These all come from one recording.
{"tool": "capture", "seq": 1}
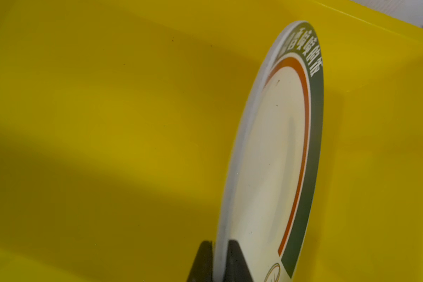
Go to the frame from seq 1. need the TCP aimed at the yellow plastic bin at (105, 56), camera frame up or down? up
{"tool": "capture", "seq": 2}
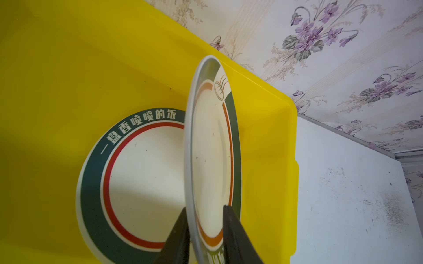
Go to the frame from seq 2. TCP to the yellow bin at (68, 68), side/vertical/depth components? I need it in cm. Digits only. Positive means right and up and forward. (-17, 7, 14)
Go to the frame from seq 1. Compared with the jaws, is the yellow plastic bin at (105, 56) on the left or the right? left
